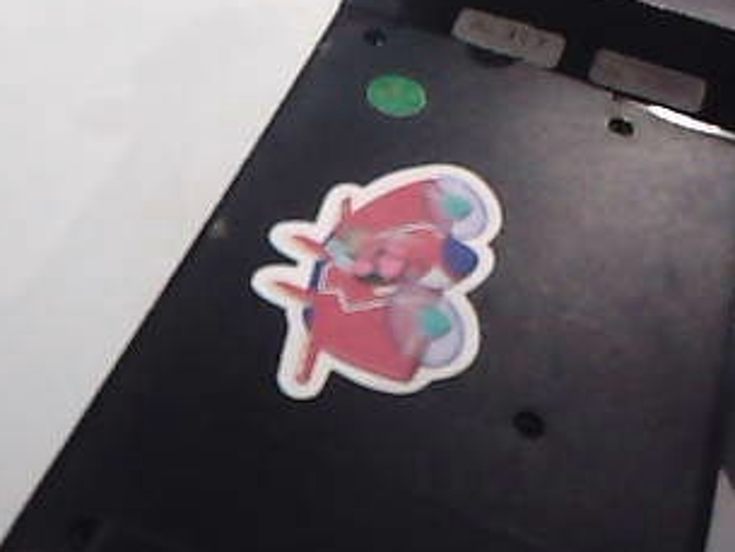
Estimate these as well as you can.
Need depth of the point at (671, 307) from the camera.
Answer: 17.3 centimetres
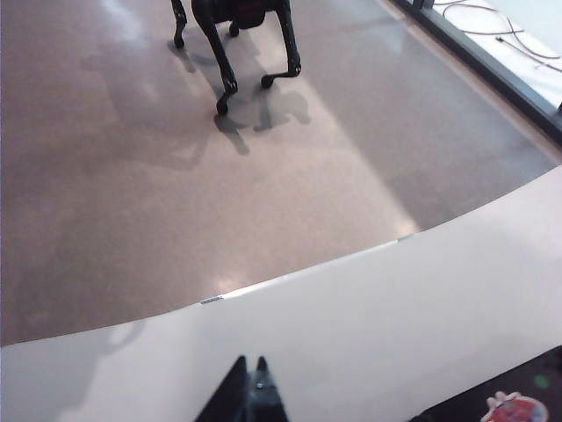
Need depth of the point at (176, 131) from the camera.
Answer: 149.8 centimetres
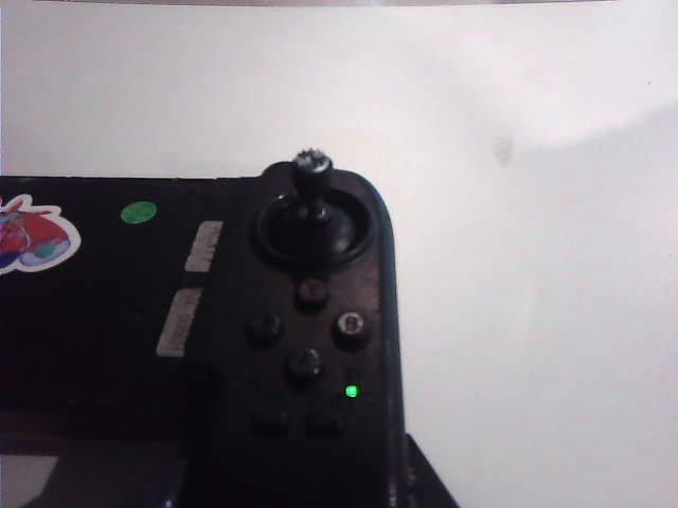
Need depth of the point at (162, 286) from the camera.
Answer: 11.6 centimetres
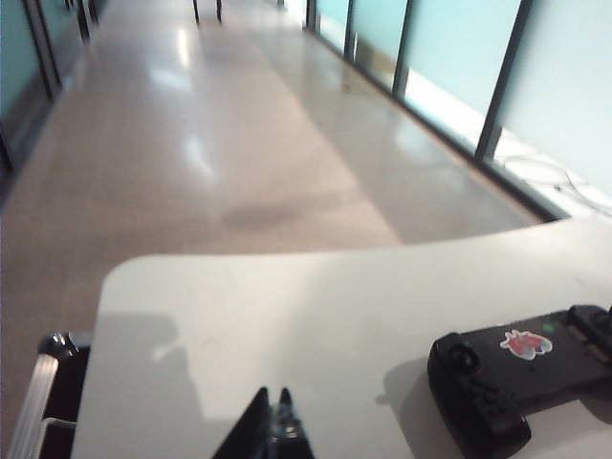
Need depth of the point at (23, 78) from the camera.
Answer: 212.6 centimetres
